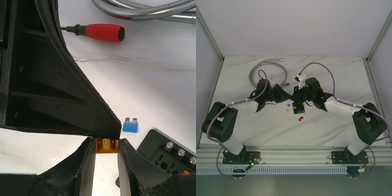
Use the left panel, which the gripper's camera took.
### Measure the sideways offset of the orange fuse located at column 108, row 145 from the jaws.
Roughly 0.4 centimetres right.

